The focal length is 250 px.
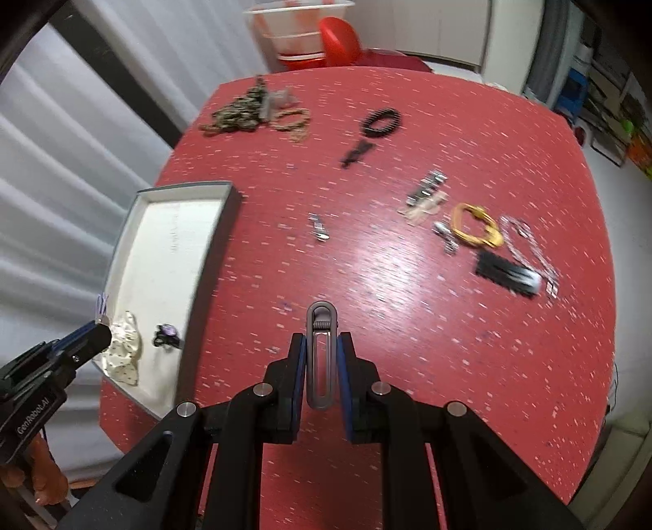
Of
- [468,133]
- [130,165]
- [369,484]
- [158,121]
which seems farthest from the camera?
[158,121]

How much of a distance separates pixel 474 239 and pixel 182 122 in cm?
76.4

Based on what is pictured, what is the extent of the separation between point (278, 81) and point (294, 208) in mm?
323

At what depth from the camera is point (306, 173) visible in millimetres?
286

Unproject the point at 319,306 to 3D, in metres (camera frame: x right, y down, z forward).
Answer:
(0.000, 0.015, 0.132)

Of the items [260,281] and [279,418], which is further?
[260,281]

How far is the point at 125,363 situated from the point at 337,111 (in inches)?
18.06

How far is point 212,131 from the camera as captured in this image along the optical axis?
13.67 inches

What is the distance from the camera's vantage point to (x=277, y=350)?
0.238 metres

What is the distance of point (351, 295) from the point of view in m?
0.237

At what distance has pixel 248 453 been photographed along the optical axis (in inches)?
1.90

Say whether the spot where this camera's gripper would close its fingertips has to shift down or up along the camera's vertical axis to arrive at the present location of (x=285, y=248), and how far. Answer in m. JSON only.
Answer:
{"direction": "up", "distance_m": 0.069}

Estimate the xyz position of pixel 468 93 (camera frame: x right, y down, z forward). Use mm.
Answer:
(251, -312, 279)

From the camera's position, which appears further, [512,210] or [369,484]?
[512,210]

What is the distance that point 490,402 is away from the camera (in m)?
0.180

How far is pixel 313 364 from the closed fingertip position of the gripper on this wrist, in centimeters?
1.0

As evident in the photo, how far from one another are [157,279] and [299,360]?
290mm

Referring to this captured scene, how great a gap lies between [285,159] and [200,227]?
0.142 m

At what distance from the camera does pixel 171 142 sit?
571 millimetres

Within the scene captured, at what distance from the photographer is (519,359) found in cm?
18.2

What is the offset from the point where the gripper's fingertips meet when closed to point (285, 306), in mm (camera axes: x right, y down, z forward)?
(-34, -9, 119)

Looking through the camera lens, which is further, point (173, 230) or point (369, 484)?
point (173, 230)

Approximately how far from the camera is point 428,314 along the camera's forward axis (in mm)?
217

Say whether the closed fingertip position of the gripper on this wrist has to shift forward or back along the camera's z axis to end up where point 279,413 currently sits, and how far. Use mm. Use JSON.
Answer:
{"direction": "back", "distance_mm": 62}

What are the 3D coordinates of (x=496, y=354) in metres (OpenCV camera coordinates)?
(0.172, 0.073, 0.191)

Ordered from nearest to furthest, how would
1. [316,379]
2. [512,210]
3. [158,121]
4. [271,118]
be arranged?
[316,379], [512,210], [271,118], [158,121]

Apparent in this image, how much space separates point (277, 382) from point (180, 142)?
1.614 feet
